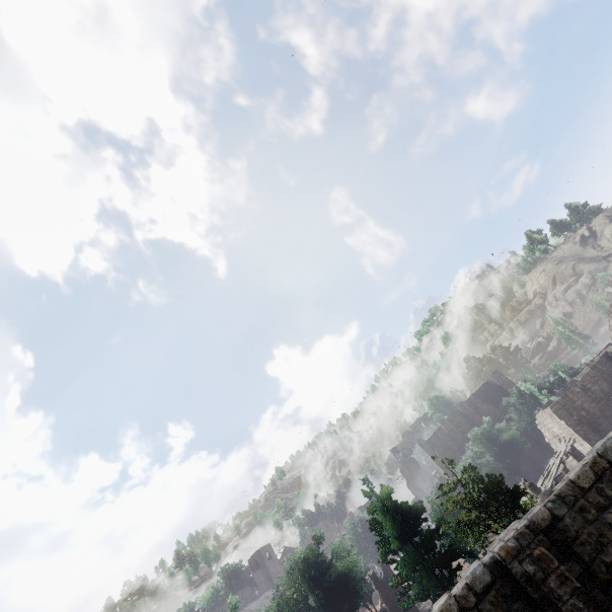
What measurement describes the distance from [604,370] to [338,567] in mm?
34967

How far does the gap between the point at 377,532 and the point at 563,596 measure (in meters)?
18.4

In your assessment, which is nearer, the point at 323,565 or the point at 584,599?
the point at 584,599

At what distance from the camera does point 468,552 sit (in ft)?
66.7

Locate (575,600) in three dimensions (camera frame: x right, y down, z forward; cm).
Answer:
(627, 686, 764)

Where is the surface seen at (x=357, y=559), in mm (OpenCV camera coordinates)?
(5507, 27213, 35114)

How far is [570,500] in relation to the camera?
8.96m

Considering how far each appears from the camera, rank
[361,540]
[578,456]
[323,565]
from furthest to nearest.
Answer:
1. [361,540]
2. [323,565]
3. [578,456]

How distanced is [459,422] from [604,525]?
167 feet

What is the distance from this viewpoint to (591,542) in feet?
27.7

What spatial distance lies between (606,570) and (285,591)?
36410 mm

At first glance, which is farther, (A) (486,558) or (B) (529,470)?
(B) (529,470)

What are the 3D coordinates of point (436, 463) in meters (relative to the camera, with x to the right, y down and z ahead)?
(20.92, 25.32, 52.36)

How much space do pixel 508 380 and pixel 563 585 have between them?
60026mm

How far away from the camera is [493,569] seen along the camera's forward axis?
8598 mm

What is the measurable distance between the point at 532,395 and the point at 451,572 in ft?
110

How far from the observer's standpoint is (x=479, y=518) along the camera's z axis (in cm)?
1510

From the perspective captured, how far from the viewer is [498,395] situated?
6282 cm

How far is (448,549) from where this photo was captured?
68.8 ft

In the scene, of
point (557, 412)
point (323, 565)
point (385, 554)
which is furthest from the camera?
point (323, 565)

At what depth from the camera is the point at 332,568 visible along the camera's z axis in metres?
34.9

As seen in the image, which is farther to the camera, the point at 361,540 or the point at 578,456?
the point at 361,540

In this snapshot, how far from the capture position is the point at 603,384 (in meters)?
33.4
